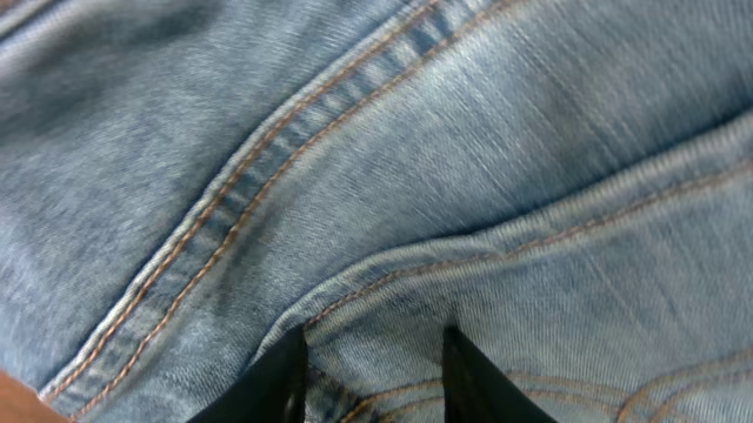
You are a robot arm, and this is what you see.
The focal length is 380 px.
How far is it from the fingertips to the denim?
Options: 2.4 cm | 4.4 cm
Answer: 4.4 cm
